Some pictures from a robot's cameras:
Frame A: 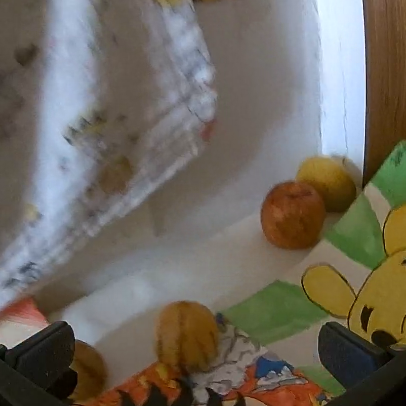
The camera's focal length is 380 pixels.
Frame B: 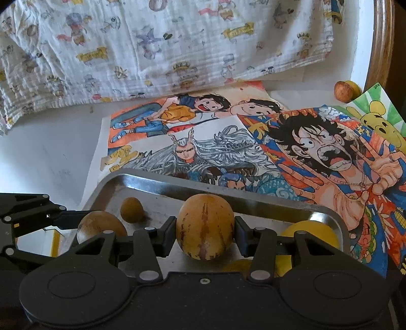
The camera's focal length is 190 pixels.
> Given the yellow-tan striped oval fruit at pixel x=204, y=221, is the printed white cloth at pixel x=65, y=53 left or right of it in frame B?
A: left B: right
A
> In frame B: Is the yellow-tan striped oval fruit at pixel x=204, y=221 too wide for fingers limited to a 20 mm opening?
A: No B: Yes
B
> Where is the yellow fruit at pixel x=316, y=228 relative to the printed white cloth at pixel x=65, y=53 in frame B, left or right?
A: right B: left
A
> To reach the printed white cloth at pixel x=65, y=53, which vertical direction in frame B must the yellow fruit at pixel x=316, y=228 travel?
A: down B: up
B
